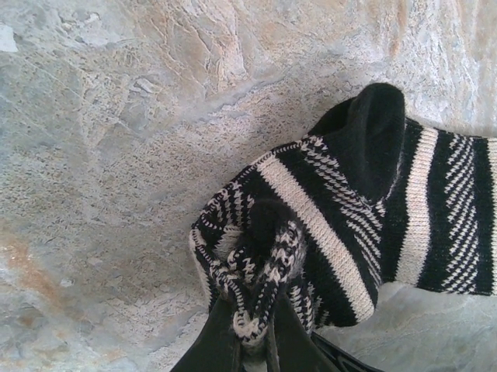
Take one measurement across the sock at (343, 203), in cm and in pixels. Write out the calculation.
Real size ≈ 8.8 cm
Edge pixels: (343, 102), (343, 325)
Size in the image = 325 - 102 = 223 px
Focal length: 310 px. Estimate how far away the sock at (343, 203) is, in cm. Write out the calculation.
Distance = focal length * real size / size in the image = 310 * 8.8 / 223 = 12.2 cm
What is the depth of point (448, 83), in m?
0.145
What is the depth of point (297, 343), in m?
0.057
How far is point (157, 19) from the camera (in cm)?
9.2
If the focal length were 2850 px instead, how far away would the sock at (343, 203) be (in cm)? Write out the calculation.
Distance = focal length * real size / size in the image = 2850 * 8.8 / 223 = 112.5 cm
